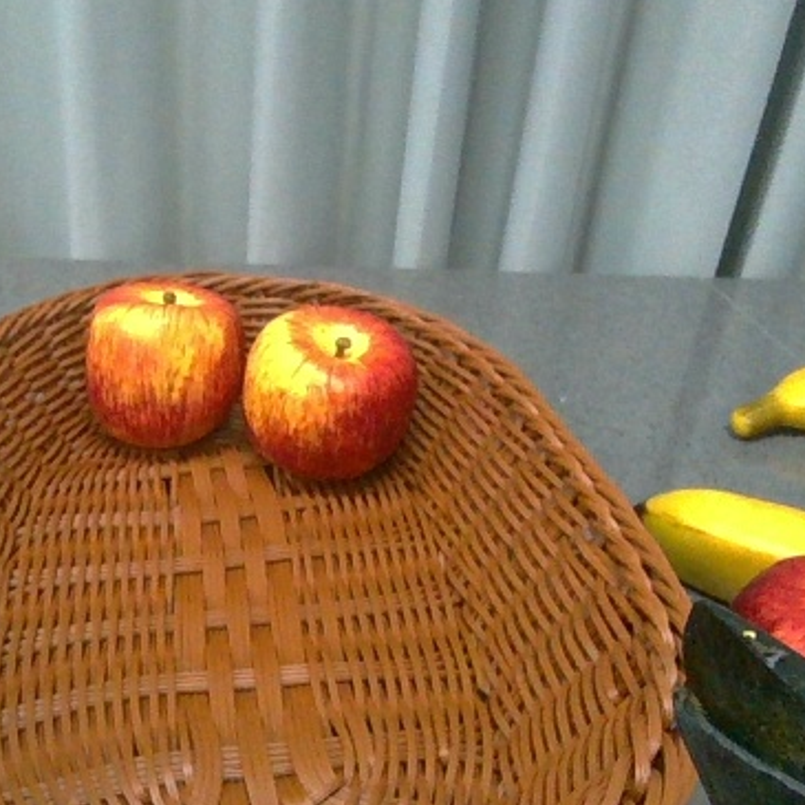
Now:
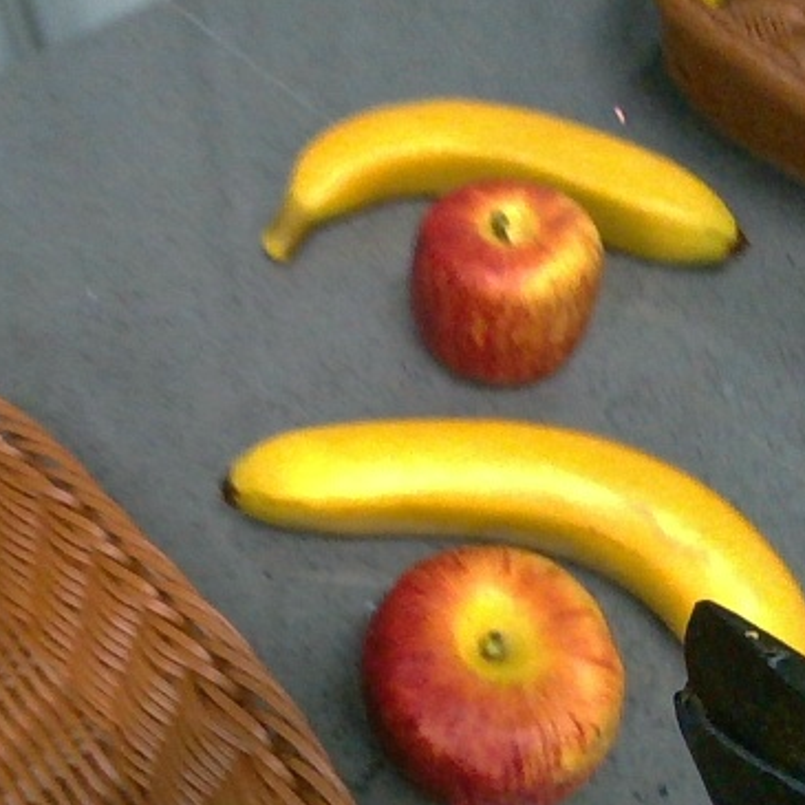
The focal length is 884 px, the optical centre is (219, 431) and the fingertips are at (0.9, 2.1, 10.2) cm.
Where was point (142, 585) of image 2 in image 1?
[569, 471]
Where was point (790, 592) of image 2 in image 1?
out of view
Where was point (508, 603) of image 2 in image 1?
out of view
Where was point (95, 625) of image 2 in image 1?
[505, 502]
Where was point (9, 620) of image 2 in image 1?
[418, 512]
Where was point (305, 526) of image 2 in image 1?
[698, 555]
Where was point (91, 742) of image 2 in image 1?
[446, 600]
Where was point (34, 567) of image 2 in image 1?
[466, 468]
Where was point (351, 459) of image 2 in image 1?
[765, 517]
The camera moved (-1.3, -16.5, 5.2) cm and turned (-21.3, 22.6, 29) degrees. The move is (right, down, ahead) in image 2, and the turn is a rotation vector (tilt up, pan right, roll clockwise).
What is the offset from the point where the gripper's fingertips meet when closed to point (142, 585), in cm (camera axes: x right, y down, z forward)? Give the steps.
In image 1: (569, 471)
Lens distortion: small
With the camera's turn undone = (569, 471) rotated by (21.3, -22.6, -29) degrees = (117, 57)
Shift in y = 57 - 585 = -528 px
Pixels from centre = 57 - 431 = -374 px
Depth = (focal length * move down - pixels from centre * move ahead) / shift = (884 * (-16.5) - (-374) * 5.2) / (-528) = (-14586 - (-1944.8)) / (-528) = -12641.2 / (-528) = 23.9 cm
Right of the camera = (x - centre x) * depth / focal length = (142 - 219) * 23.9 / 884 = -2.1 cm
Down from the camera = (y - centre y) * depth / focal length = (585 - 431) * 23.9 / 884 = 4.2 cm
Offset = (right, down, depth) - fingertips = (-2.1, 4.2, 23.9) - (0.9, 2.1, 10.2) = (-3.0, 2.1, 13.7) cm
Between the fingers? no
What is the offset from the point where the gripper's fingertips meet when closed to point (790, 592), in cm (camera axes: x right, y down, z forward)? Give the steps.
In image 1: out of view, so can't triangulate
Estimated depth ~ 25.1 cm
Right of the camera ~ 16.4 cm
Down from the camera ~ 4.6 cm
Offset = (right, down, depth) - fingertips = (16.4, 4.6, 25.1) - (0.9, 2.1, 10.2) = (15.5, 2.5, 14.9) cm
Between the fingers? no
